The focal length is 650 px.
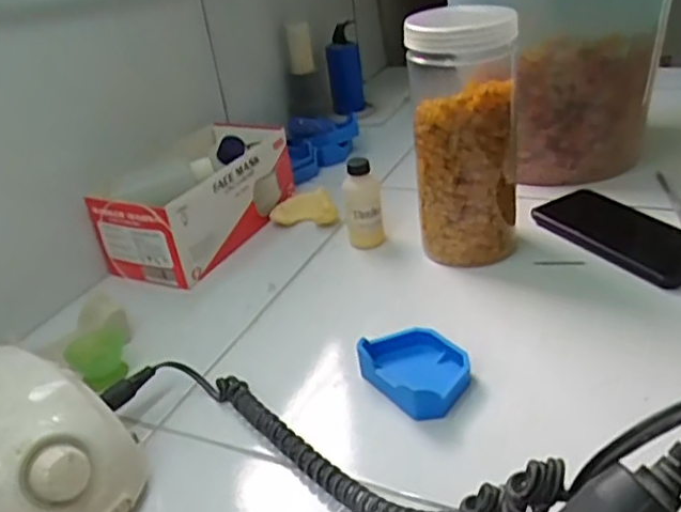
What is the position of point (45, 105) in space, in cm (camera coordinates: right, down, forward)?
(-46.0, -23.5, 102.6)

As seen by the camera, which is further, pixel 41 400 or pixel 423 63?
pixel 423 63

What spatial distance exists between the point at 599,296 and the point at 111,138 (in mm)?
781

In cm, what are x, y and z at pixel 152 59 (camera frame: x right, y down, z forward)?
(-26.3, -27.5, 91.3)

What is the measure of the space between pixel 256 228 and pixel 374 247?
133 millimetres

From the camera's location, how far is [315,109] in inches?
35.52

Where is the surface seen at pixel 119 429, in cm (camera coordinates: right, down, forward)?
(-13.5, 10.6, 40.4)

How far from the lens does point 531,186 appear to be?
0.695m

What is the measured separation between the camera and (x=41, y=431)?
37.1cm

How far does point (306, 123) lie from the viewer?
2.708 feet

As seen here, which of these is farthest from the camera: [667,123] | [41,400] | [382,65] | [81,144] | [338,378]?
[382,65]

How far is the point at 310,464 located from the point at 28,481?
155 millimetres

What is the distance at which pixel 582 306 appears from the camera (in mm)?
513

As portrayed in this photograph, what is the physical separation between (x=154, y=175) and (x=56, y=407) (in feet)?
1.059

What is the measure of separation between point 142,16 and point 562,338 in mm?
696

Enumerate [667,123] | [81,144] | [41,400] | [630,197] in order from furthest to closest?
[81,144] → [667,123] → [630,197] → [41,400]

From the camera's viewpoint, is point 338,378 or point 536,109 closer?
point 338,378

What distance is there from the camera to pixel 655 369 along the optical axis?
48.2cm

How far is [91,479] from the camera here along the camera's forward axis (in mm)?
370

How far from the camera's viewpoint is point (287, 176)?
0.735 m

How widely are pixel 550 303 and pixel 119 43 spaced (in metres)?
0.711

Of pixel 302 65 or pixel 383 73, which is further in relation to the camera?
pixel 383 73

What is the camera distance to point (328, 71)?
980 mm
